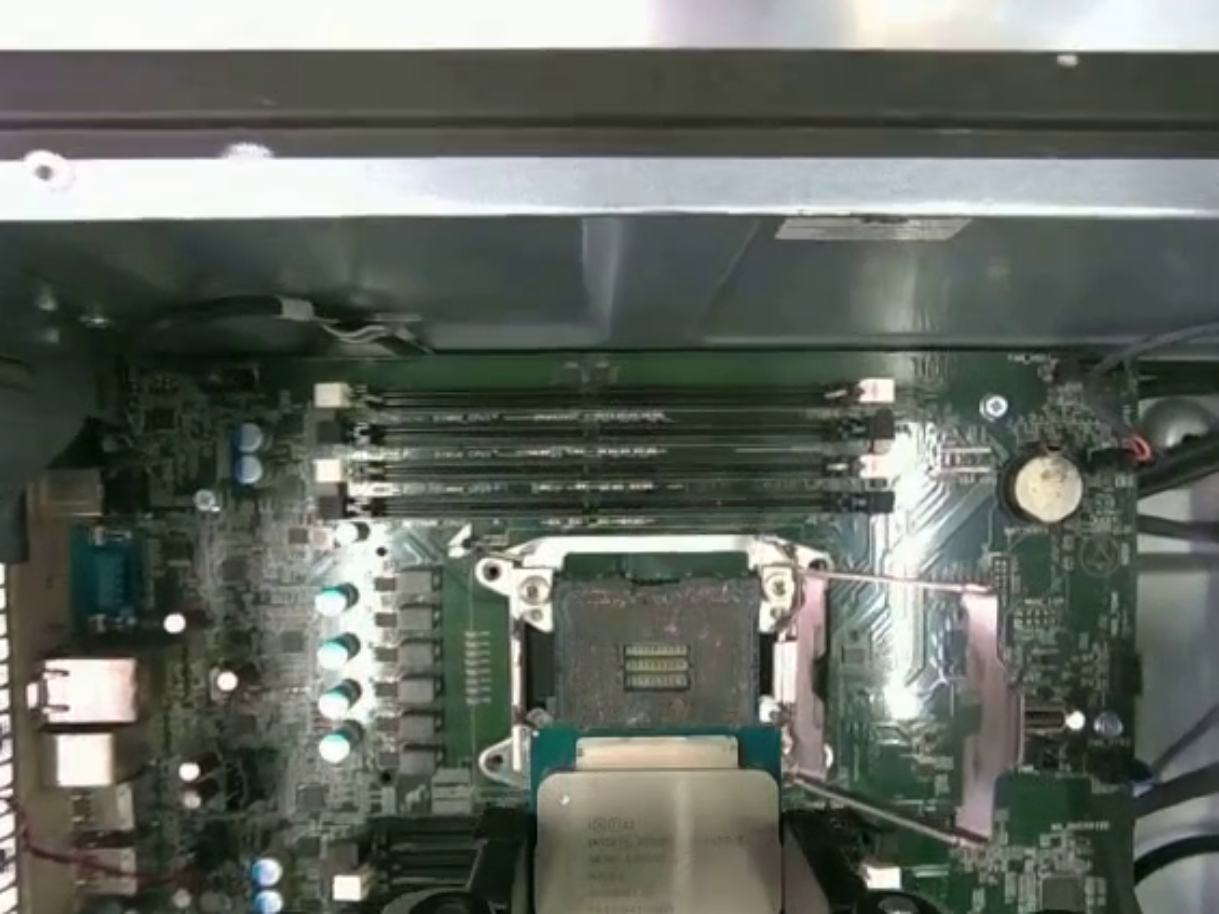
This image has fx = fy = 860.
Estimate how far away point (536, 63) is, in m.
0.096
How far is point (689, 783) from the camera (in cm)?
14.5
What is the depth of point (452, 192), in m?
0.098
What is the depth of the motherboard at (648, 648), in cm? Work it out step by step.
Actual span ≈ 30.0 cm
Opposite edges: (59, 661), (1131, 638)
Span in the image = sqrt((1131 - 59)^2 + (661 - 638)^2) = 1072 px
Depth = focal length * actual span / span in the image = 860 * 30.0 / 1072 = 24.1 cm
